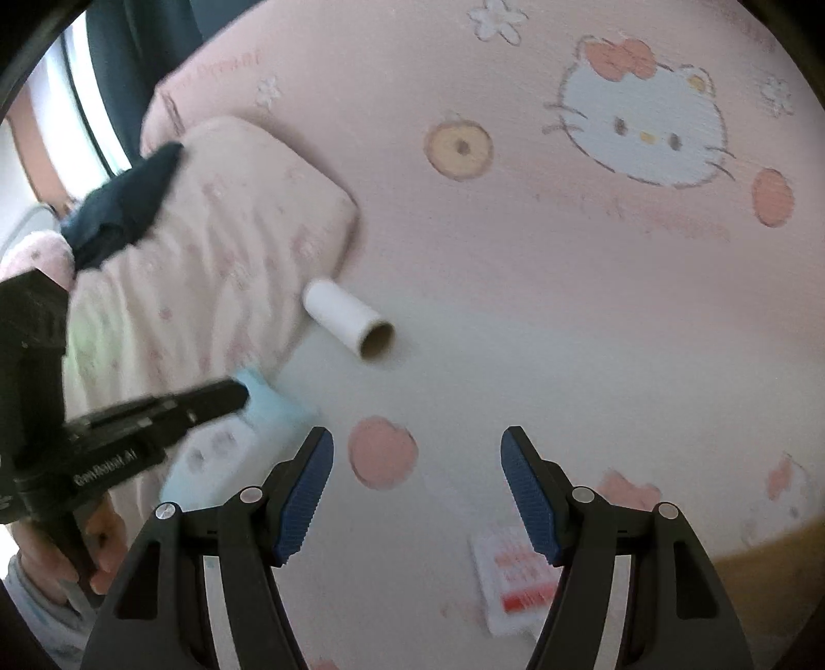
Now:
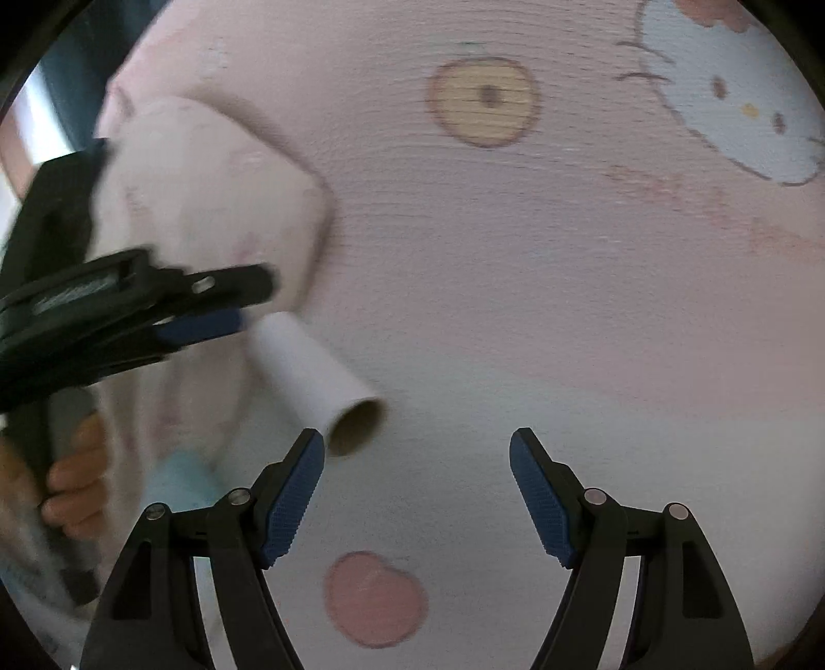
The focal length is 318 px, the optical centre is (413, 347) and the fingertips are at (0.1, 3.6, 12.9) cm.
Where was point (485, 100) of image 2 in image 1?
[460, 150]
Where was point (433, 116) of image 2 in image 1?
[428, 159]
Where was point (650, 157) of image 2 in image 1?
[567, 180]
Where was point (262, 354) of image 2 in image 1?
[310, 303]
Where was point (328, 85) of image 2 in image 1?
[358, 131]
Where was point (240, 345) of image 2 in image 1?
[295, 297]
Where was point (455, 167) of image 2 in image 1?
[440, 193]
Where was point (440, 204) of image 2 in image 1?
[430, 216]
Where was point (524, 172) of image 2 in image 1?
[483, 196]
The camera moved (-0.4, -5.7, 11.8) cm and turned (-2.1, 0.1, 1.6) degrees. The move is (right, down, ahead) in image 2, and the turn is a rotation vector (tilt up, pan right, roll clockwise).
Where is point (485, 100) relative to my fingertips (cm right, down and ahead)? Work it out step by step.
In image 1: (460, 150)
Lens distortion: too large to triangulate
Estimated depth ≈ 16.9 cm
Right of the camera ≈ 5.0 cm
Down from the camera ≈ -17.3 cm
Offset = (right, down, depth) − fingertips = (5.0, -17.3, 16.9) − (0.1, 3.6, 12.9) = (4.9, -20.9, 4.0) cm
Would the fingertips close on that exact spot? no
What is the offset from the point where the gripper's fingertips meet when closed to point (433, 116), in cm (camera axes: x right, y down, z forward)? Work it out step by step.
In image 1: (428, 159)
Lens distortion: too large to triangulate
Estimated depth ≈ 19.4 cm
Right of the camera ≈ 1.5 cm
Down from the camera ≈ -17.5 cm
Offset = (right, down, depth) − fingertips = (1.5, -17.5, 19.4) − (0.1, 3.6, 12.9) = (1.4, -21.1, 6.5) cm
Would the fingertips close on that exact spot? no
